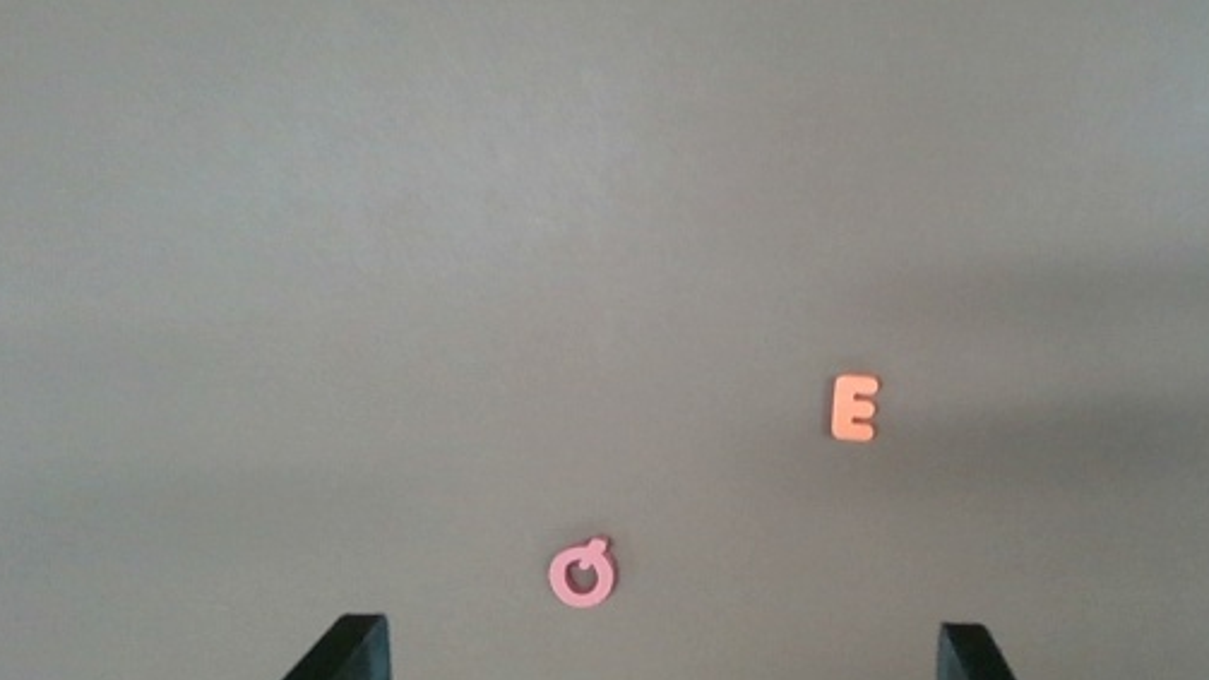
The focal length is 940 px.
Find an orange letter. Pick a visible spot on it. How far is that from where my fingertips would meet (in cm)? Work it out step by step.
Where the fingertips would meet: pixel (665, 667), depth ~ 16.4 cm
Orange letter: pixel (852, 388), depth ~ 45.7 cm
Ahead = object depth - fingertip depth = 45.7 - 16.4 = 29.3 cm
Right of the fingertips ~ 7.3 cm
Down from the fingertips ~ -2.7 cm
Straight-line distance = sqrt(ahead**2 + right**2 + down**2) = sqrt(29.3**2 + 7.3**2 + (-2.7)**2) = 30.3 cm
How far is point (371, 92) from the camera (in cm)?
45.9
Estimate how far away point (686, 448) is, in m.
0.472
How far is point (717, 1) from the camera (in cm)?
44.6
